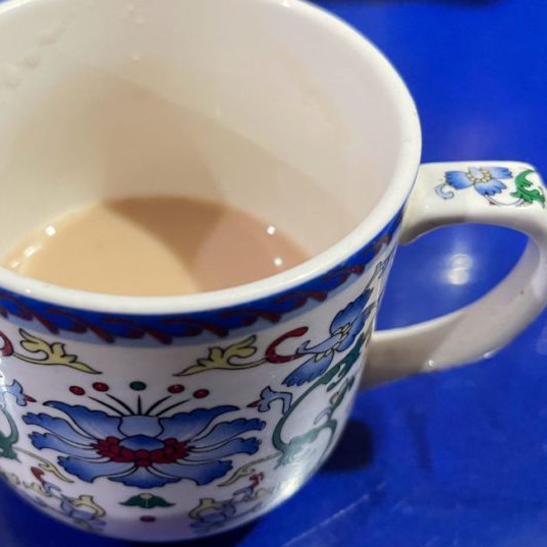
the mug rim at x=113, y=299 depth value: 0.20 m
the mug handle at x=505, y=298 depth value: 0.25 m
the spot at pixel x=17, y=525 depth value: 0.25 m
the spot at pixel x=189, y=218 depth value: 0.29 m
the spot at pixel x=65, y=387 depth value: 0.21 m
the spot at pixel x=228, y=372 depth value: 0.21 m
